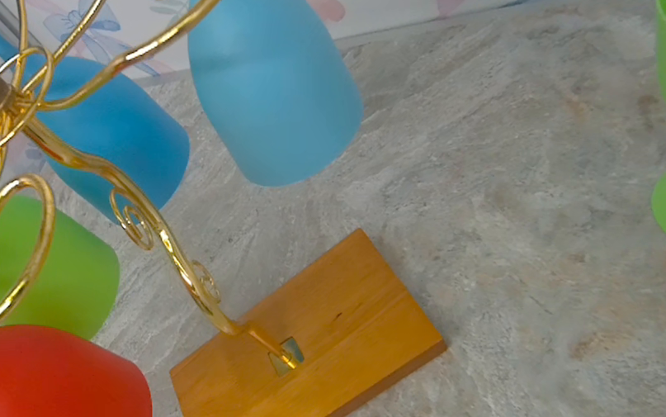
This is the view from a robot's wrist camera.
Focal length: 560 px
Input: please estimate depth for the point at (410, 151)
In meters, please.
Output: 0.545 m
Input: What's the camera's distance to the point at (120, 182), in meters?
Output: 0.306 m
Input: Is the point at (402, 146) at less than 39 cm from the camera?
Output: No
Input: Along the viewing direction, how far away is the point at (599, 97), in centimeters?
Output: 50.4 cm
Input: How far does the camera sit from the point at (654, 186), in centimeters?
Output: 44.8 cm
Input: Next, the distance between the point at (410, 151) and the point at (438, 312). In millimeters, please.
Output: 153 mm
